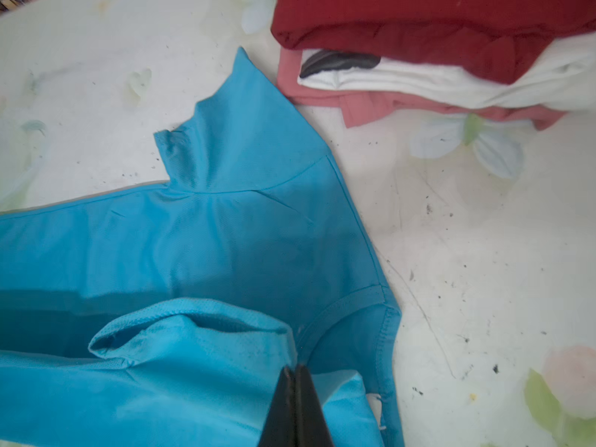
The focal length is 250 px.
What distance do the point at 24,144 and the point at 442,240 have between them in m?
0.54

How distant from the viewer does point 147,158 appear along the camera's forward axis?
0.979 ft

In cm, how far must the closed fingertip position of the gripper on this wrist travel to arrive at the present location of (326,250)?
14.4

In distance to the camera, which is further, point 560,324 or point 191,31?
point 191,31

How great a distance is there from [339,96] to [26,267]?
1.435ft

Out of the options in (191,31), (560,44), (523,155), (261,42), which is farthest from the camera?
(191,31)

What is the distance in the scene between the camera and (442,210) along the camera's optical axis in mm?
212

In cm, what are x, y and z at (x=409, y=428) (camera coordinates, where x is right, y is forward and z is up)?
(9.0, 19.6, -15.6)

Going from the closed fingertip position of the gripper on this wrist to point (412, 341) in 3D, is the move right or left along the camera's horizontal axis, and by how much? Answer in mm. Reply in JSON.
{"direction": "right", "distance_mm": 97}

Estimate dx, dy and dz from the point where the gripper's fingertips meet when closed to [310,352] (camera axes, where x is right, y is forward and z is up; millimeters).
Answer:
(14, 128, -53)

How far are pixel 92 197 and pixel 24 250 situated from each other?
4.86 inches

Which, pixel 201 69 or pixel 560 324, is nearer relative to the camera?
pixel 560 324

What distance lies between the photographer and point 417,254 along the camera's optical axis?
0.21m

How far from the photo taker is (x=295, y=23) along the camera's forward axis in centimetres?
20.7

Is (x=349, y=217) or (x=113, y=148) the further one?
(x=113, y=148)

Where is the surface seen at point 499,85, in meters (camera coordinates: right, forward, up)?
(0.145, 0.187, 0.093)

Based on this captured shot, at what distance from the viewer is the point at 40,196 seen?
0.34 m

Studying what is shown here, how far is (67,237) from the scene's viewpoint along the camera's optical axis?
310 millimetres

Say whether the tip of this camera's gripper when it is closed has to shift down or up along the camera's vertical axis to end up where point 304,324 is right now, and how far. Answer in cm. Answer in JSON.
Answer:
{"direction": "down", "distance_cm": 3.2}

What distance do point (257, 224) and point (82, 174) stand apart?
0.839 ft

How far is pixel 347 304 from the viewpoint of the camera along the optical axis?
0.698 feet

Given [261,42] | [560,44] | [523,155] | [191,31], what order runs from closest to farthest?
[560,44] < [523,155] < [261,42] < [191,31]

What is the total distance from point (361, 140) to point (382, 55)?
62 mm

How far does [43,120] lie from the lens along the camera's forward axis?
35.1 centimetres

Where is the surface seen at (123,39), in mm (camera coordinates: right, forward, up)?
(-225, 330, 221)

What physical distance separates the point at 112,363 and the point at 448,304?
26.7cm

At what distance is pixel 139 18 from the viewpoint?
0.33 meters
